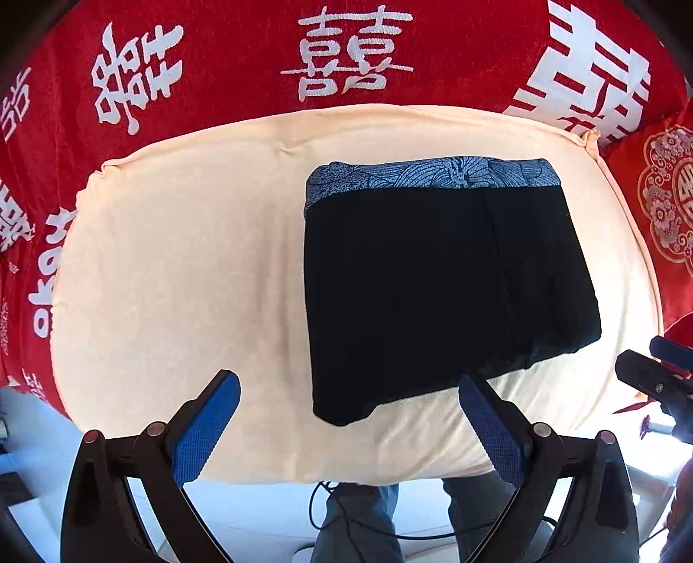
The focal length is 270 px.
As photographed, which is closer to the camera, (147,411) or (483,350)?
(483,350)

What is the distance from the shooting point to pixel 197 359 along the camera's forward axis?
0.258 m

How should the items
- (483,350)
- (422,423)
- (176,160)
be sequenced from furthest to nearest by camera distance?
(176,160) > (422,423) > (483,350)

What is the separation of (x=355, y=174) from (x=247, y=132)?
0.240 meters

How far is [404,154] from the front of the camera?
11.96 inches

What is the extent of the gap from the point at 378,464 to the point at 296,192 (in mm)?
331

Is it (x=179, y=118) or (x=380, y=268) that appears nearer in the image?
(x=380, y=268)

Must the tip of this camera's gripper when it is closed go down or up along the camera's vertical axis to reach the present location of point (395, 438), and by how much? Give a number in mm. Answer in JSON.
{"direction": "down", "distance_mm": 110}

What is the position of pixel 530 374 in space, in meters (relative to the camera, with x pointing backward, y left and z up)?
(-0.234, -0.200, -0.086)

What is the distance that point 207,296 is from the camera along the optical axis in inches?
10.73

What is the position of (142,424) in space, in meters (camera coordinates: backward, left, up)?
(-0.243, 0.273, -0.171)

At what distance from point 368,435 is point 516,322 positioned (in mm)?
175

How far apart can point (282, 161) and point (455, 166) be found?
8.98 inches

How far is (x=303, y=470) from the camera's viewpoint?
25.9 centimetres

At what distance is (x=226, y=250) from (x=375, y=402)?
9.14 inches

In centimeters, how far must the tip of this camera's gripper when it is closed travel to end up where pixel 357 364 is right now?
5.9

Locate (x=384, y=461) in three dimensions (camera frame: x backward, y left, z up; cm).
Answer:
(-24.5, -3.9, -17.9)

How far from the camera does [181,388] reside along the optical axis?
0.824 feet

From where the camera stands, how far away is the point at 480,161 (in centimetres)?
20.7

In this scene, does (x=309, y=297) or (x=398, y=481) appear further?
(x=398, y=481)

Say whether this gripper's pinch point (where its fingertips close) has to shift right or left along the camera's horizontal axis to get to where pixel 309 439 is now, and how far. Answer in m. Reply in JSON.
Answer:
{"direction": "left", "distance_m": 0.041}

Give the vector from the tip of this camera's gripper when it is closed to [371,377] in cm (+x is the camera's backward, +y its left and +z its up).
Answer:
(-5.5, -1.7, -2.4)

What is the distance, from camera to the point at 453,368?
0.180m

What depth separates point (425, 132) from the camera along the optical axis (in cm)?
30.5

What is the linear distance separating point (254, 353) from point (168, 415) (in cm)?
14.8

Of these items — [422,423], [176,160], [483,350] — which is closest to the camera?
[483,350]

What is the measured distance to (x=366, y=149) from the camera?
0.309 metres
